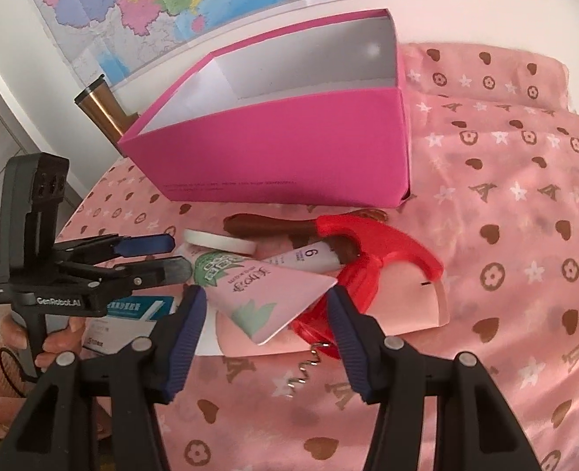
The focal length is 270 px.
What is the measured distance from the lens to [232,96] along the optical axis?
0.417 m

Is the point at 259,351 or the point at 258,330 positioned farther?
the point at 259,351

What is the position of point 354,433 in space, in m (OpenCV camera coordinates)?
(0.039, 0.110, 0.117)

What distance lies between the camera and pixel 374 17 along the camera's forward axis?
0.245m

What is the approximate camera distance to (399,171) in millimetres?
172

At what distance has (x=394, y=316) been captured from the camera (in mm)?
148

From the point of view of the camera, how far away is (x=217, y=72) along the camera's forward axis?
377 mm

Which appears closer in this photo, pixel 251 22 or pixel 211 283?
pixel 211 283

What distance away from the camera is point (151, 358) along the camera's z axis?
2.70 inches

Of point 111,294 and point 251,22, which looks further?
point 251,22

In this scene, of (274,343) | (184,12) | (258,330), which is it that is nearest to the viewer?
(258,330)

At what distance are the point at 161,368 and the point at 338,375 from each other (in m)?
0.110

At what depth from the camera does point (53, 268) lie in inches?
5.14

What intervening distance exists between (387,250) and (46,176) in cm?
23.9

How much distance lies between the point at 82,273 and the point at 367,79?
0.402 meters

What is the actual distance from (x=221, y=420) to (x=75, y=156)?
138.2 centimetres

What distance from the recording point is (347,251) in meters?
0.175

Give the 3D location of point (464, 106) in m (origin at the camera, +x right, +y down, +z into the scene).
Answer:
(0.221, -0.153, 0.252)

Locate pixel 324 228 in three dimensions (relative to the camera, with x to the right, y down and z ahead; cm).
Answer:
(2.4, -0.5, 18.3)

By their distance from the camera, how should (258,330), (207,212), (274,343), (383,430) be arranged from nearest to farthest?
1. (383,430)
2. (258,330)
3. (274,343)
4. (207,212)

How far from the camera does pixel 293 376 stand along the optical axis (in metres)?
0.152

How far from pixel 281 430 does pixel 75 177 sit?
1.596 meters

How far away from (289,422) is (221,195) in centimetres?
22.0
